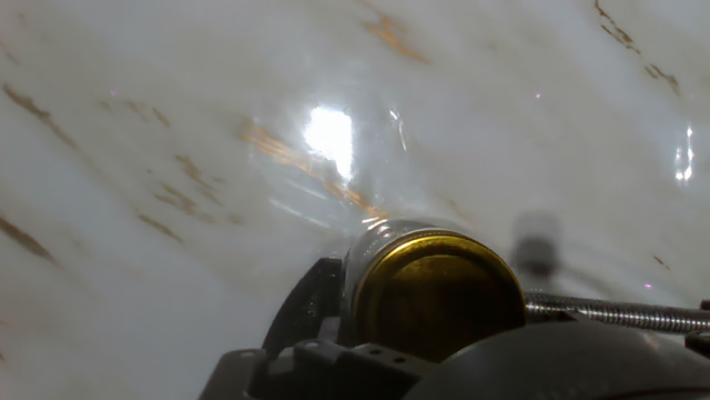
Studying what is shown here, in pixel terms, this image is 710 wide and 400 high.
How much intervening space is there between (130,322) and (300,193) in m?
0.12

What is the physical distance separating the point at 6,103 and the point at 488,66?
0.912 feet

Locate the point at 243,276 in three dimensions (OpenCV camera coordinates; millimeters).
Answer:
(-69, 43, 290)

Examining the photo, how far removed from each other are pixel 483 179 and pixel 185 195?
17.3 cm

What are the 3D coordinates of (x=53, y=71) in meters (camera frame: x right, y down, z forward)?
(-0.175, -0.074, 0.286)

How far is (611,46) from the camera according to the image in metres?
0.30

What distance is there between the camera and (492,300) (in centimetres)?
20.2

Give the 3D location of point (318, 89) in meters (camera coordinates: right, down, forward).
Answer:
(-0.025, -0.066, 0.292)

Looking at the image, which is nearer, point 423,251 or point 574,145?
point 423,251

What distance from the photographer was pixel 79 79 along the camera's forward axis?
28.7 centimetres

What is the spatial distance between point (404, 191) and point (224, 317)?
12.7 centimetres

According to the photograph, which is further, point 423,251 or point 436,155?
point 436,155

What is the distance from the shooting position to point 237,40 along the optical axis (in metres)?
0.29

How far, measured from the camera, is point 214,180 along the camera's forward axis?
289 mm

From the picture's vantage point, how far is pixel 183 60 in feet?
0.95

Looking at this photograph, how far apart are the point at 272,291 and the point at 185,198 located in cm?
7.3

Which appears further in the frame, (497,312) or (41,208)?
(41,208)

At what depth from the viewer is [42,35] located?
28.6cm

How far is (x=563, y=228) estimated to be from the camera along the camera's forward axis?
29.8 centimetres

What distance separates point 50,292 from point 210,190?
106 millimetres

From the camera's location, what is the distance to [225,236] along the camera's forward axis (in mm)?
290
